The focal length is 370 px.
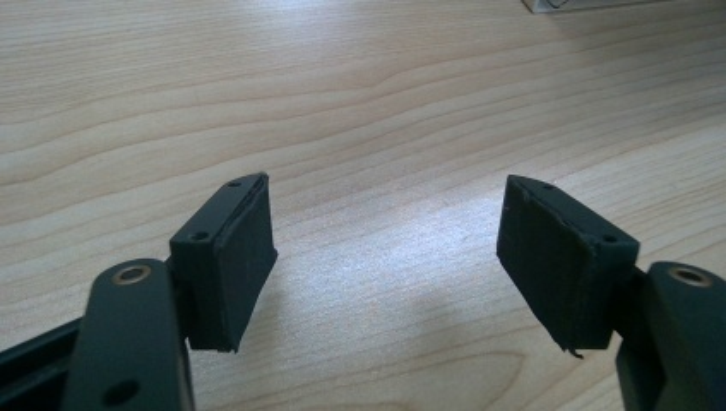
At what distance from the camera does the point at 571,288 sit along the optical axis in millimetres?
77

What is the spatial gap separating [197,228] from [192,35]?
137 millimetres

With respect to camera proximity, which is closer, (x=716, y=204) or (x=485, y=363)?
(x=485, y=363)

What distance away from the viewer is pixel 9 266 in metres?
0.113

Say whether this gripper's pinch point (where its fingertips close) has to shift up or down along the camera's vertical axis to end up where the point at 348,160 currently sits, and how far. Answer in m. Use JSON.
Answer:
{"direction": "up", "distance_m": 0.020}

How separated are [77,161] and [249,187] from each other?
86 millimetres

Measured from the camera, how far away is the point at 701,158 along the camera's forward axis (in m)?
0.171

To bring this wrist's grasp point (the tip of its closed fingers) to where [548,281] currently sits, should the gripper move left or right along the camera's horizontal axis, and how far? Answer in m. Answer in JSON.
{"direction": "right", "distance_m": 0.032}

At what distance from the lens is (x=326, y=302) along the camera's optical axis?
119mm

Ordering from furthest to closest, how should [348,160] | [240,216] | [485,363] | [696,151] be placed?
[696,151], [348,160], [485,363], [240,216]

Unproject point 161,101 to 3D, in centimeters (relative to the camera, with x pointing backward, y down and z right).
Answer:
(-15.0, -4.2, -8.2)

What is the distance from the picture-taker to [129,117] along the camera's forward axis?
0.474 feet

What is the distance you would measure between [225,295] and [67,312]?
7.2 centimetres

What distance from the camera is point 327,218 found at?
0.438 feet

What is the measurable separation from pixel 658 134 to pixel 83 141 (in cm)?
24.8

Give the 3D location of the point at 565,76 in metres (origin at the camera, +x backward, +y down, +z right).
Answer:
(-0.188, -0.066, 0.103)

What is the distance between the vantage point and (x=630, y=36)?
21.2 cm

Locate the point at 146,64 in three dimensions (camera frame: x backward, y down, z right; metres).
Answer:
(-0.159, -0.061, -0.093)

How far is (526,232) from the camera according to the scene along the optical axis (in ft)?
0.306

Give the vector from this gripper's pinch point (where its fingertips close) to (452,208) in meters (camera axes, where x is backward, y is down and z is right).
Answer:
(-0.030, -0.001, 0.024)

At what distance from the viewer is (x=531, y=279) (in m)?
0.092

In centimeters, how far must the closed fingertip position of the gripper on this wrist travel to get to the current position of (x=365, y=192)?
3.1

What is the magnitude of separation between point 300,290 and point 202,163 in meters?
0.061

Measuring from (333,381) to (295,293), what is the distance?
0.029 meters

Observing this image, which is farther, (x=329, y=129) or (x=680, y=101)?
(x=680, y=101)

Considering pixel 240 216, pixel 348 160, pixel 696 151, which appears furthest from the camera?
pixel 696 151

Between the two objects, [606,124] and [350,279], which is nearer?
[350,279]
